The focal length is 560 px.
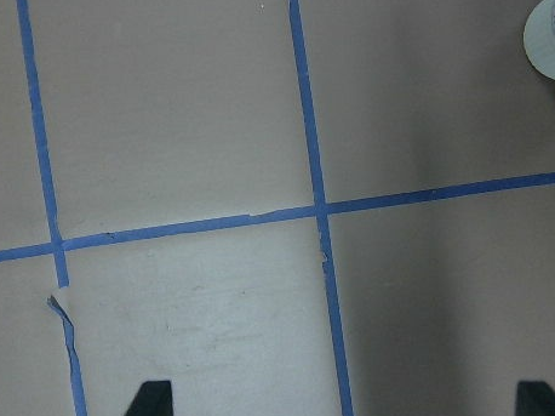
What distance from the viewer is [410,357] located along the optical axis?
50.2 cm

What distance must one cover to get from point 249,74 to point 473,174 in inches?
8.53

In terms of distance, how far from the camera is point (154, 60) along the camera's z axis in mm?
500

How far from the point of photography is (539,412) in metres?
0.131

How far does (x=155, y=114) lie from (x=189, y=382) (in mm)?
243

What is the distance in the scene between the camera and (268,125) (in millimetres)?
498

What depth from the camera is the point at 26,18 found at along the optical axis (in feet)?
1.653

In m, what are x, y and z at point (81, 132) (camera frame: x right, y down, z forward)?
(-0.175, -0.067, 0.507)

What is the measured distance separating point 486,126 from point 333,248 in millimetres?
172

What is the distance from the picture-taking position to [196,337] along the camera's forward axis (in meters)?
0.512

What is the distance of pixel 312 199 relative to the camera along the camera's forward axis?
499mm

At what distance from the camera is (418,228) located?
19.50 inches

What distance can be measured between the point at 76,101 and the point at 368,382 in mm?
363

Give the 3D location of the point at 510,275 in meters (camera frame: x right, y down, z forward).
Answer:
(0.207, 0.060, 0.493)

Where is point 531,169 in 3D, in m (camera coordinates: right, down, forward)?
(0.224, -0.034, 0.488)

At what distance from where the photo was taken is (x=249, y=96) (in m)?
0.497

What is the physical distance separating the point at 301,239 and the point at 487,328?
184 millimetres

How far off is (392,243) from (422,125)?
10.7 centimetres
